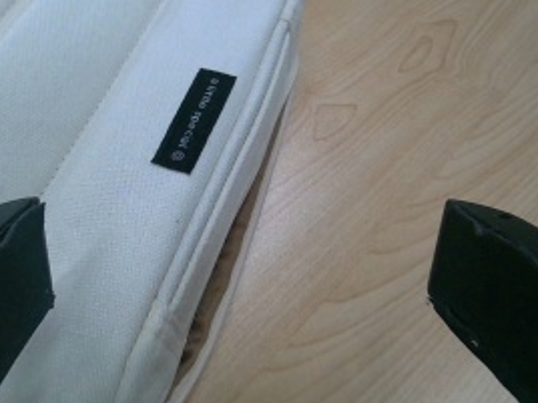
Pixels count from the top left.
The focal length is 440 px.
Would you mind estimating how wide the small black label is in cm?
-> 1.2 cm
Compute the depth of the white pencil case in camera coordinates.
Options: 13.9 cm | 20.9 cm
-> 13.9 cm
